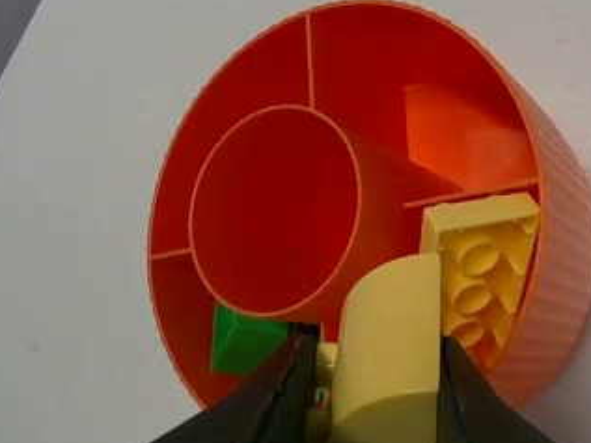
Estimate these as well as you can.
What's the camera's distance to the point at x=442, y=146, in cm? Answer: 29.2 cm
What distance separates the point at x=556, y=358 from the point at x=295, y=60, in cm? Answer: 13.8 cm
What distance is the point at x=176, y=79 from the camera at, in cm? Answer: 42.4 cm
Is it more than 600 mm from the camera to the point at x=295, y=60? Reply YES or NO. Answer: NO
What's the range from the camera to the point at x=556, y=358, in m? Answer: 0.229 m
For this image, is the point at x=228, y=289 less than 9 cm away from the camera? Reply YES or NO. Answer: NO
